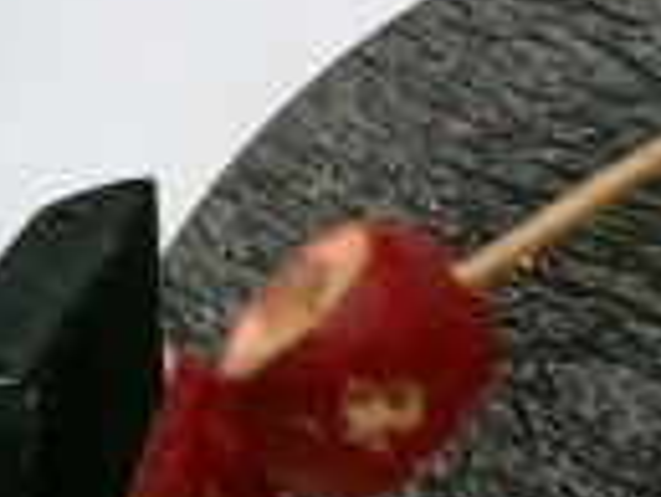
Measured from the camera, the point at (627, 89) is 221 millimeters away.
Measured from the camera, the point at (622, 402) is 187 millimeters away.
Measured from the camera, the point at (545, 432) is 192 millimeters away.
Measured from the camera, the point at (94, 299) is 86 millimeters away.
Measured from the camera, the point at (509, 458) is 192 millimeters away.
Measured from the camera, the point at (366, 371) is 106 millimeters away.
